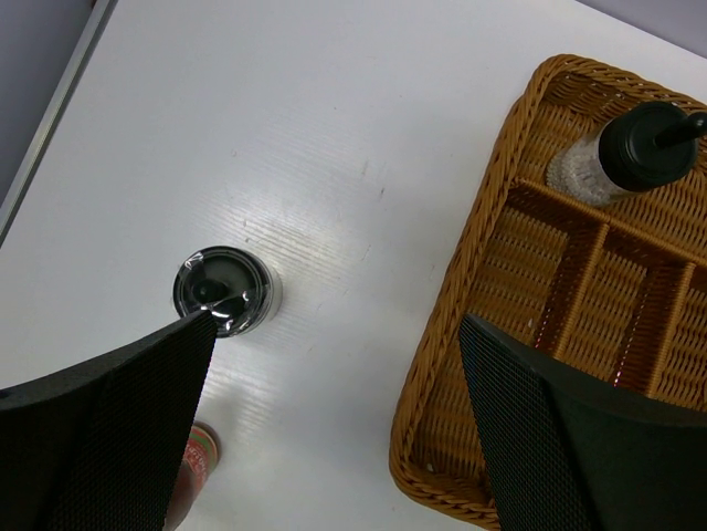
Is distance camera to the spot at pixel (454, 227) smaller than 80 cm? yes
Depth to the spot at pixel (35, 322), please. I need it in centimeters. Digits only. 37.8
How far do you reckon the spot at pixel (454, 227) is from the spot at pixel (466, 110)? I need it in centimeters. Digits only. 11.6
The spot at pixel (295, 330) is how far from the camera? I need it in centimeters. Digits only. 39.3
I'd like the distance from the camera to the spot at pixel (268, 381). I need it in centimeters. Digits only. 38.8
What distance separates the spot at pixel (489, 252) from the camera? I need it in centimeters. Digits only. 40.2
